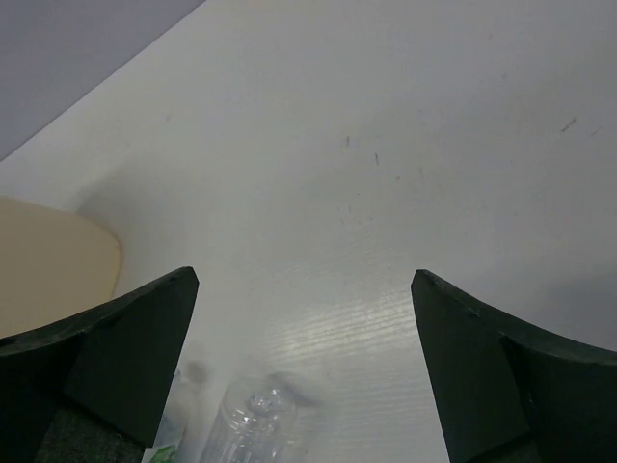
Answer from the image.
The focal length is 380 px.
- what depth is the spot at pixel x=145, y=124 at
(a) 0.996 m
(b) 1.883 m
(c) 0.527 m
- c
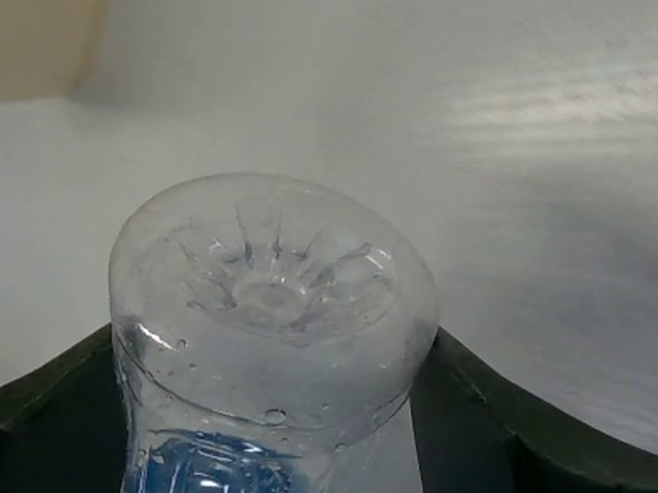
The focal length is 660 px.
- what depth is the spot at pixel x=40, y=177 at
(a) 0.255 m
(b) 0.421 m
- b
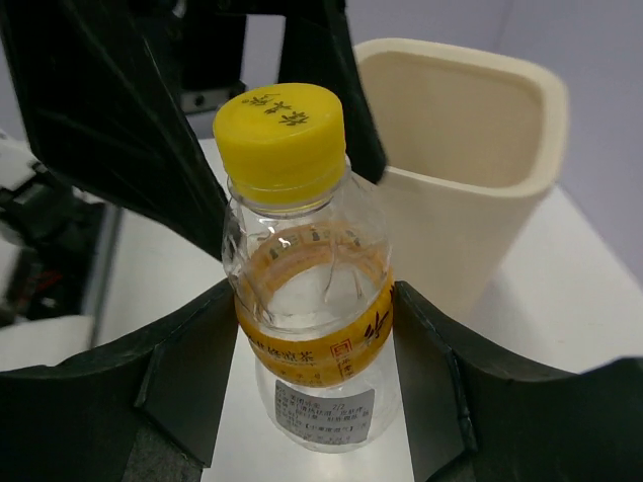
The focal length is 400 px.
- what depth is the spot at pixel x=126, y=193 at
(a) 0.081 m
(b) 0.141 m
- b
